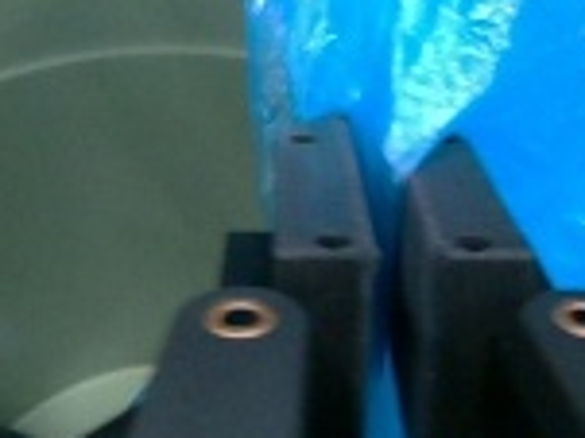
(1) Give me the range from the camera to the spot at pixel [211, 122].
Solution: 21.2 centimeters
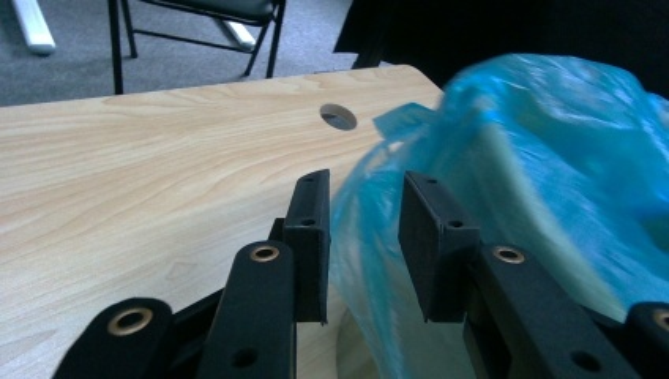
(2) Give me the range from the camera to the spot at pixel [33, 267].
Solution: 21.1 centimeters
